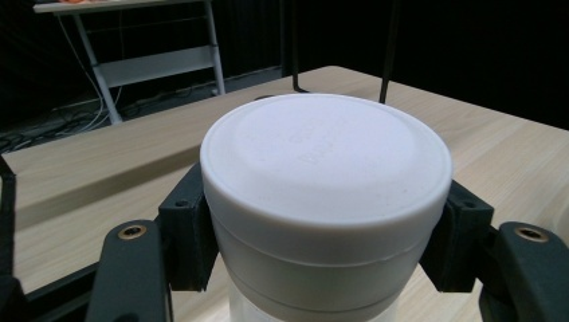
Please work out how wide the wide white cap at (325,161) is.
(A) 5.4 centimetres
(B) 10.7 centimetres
(A) 5.4 centimetres
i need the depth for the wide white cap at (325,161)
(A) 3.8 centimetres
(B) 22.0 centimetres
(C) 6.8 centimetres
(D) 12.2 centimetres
(C) 6.8 centimetres
